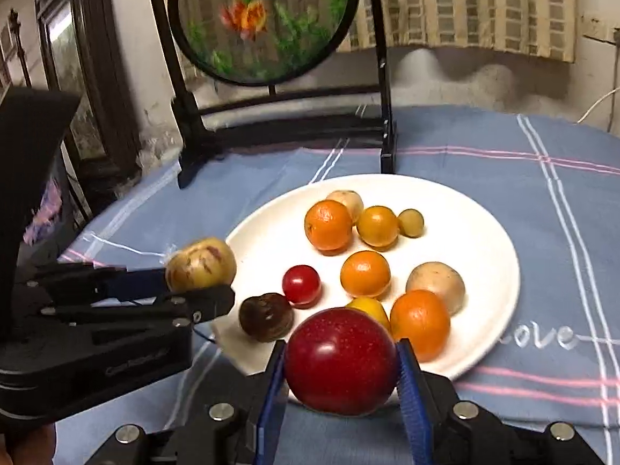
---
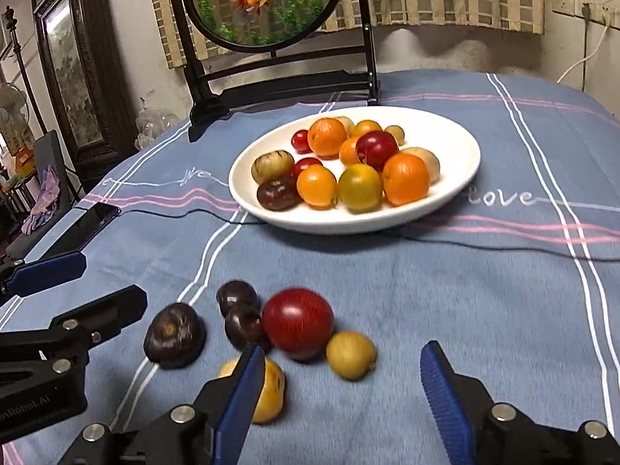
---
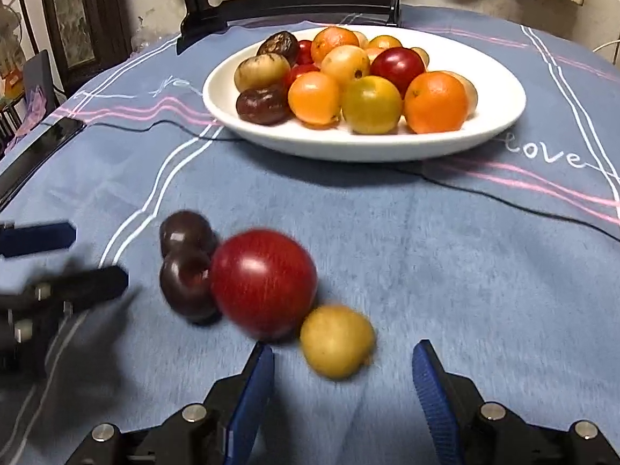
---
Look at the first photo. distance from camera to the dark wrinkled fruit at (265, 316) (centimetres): 23.4
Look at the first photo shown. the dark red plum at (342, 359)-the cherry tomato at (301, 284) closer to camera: dark red plum
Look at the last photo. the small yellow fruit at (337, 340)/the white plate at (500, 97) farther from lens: white plate
